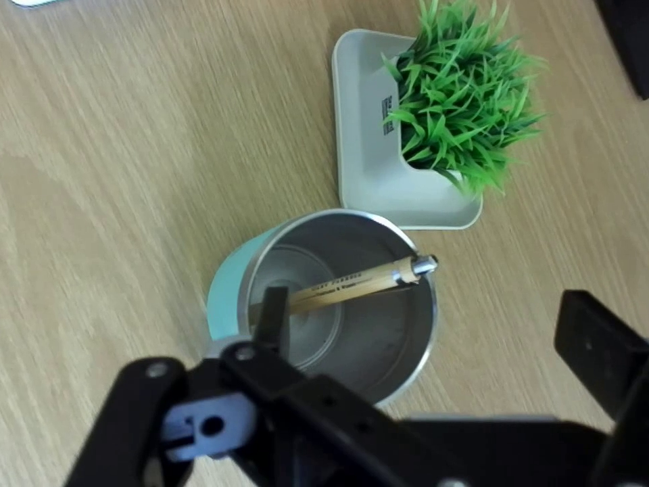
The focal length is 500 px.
**Question:** How far is pixel <460, 147> from where the picture was taken?
**Answer:** 262 mm

**Question:** How far is pixel <564, 384> from where the picture was taken?
**Answer:** 382 mm

**Question:** How much distance separates the camera from pixel <380, 431>?
**Answer:** 83 mm

**Question:** Distance from pixel <380, 431> to pixel <460, 147>?
**Answer:** 206 mm

**Question:** Pick the nearer of pixel <326, 95> and pixel <114, 134>.
**Answer:** Pixel <114, 134>

**Question:** What distance is pixel <289, 435> from the camera at?
**Answer:** 94 mm

**Question:** Compute the depth of pixel <20, 254> in camera coordinates.
**Answer:** 261 mm

